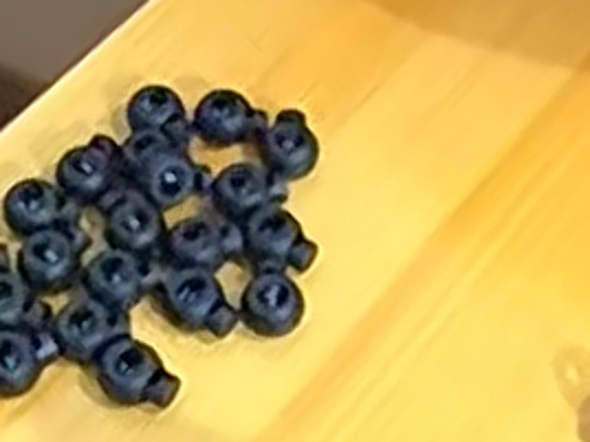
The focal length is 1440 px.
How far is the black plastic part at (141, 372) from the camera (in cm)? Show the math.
Endpoints: (96, 379), (179, 379)
Actual size ≈ 2.3 cm
Size in the image = 179 - 96 = 83 px
Depth = focal length × actual size / size in the image = 1440 × 2.3 / 83 = 39.9 cm
